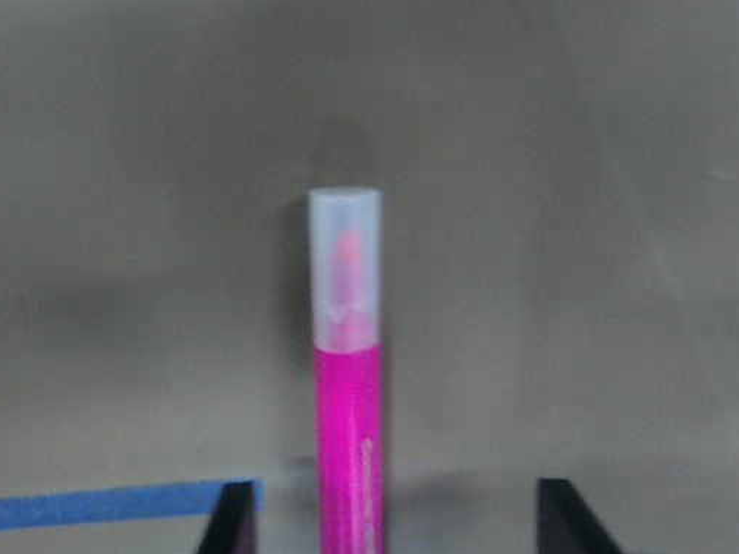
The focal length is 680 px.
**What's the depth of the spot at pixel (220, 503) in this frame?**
Looks like 13.9 cm.

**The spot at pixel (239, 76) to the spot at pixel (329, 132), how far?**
Best guess: 2.4 cm.

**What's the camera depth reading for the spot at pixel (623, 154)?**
About 15.2 cm from the camera.

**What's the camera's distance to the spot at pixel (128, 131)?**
15.9 cm.

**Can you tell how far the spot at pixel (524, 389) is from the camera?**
The camera is 16.9 cm from the spot at pixel (524, 389).

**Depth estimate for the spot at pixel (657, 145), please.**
It's 15.1 cm away.

